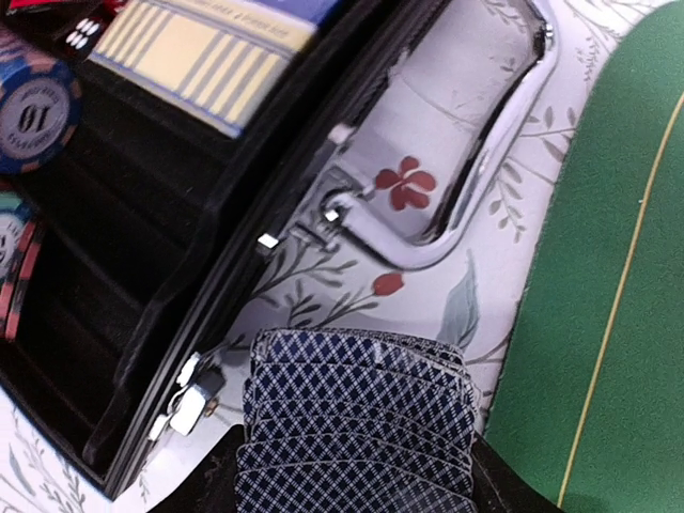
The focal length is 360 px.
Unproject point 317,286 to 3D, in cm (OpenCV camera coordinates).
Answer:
(-0.7, 0.9, 10.3)

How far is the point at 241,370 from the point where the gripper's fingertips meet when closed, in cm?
3.8

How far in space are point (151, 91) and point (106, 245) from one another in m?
0.044

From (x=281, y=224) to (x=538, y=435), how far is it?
10.3 centimetres

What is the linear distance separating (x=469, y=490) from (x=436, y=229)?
6.5 centimetres

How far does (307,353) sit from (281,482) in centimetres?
3.0

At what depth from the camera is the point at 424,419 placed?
0.072 metres

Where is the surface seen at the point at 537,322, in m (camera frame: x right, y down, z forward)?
(0.059, 0.021, 0.099)

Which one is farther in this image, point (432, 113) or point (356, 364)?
point (432, 113)

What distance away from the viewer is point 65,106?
89 mm

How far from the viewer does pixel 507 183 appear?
101mm

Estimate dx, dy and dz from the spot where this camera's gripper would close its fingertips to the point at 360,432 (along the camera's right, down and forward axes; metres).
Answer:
(0.002, -0.015, -0.023)

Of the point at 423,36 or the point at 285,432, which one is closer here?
the point at 285,432

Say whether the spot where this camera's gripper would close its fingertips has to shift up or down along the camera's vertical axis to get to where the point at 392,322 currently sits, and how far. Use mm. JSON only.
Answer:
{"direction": "up", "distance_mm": 33}

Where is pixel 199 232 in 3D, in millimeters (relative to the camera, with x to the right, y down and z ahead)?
(-29, -4, 71)

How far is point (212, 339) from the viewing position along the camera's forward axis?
80 millimetres

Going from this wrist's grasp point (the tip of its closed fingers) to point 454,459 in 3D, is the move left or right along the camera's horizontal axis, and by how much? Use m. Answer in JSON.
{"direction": "right", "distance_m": 0.023}

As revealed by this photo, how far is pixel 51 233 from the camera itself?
8.4 cm

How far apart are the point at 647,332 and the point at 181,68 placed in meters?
0.170

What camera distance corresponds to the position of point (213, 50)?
80 mm

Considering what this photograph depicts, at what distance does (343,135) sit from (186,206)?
4.7 cm

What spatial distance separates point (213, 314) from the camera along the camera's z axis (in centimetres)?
7.3

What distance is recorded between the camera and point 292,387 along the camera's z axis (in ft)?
0.246

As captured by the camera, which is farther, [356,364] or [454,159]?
[454,159]

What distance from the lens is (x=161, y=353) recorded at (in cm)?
7.0
